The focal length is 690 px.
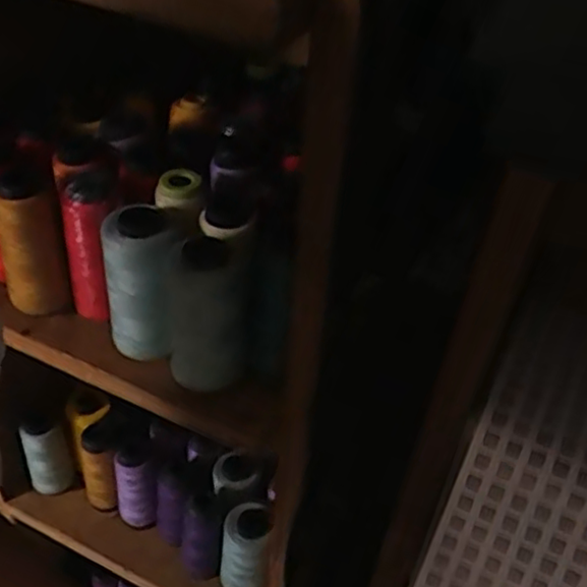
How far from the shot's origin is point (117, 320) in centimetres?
48.0

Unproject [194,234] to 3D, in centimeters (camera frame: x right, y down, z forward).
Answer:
(-6.5, -3.8, 45.1)

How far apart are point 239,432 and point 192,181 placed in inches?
7.02

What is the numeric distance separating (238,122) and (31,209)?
0.174 meters

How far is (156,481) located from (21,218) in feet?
1.022

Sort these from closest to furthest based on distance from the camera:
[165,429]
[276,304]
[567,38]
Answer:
[567,38], [276,304], [165,429]

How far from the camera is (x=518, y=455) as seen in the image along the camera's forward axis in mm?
373

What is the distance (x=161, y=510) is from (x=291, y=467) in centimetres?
24.3

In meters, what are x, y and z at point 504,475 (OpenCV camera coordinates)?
(0.115, 0.099, 0.372)

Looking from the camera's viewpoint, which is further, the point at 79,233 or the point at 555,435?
the point at 79,233

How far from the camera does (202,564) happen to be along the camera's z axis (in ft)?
2.280

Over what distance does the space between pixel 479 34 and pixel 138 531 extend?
2.156 ft

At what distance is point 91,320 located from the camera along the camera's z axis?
1.721 ft

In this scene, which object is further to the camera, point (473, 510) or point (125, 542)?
point (125, 542)

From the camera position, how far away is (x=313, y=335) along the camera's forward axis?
0.430m

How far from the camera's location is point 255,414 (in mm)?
472

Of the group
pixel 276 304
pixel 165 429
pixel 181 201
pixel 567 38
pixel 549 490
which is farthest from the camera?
pixel 165 429

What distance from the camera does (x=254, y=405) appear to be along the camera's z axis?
18.50 inches

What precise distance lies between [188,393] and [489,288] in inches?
8.74

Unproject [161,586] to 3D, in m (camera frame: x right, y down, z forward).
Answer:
(-0.139, 0.307, 0.704)

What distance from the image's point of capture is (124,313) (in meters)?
0.470

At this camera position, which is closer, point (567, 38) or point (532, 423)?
point (567, 38)

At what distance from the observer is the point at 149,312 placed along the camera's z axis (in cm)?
46.2
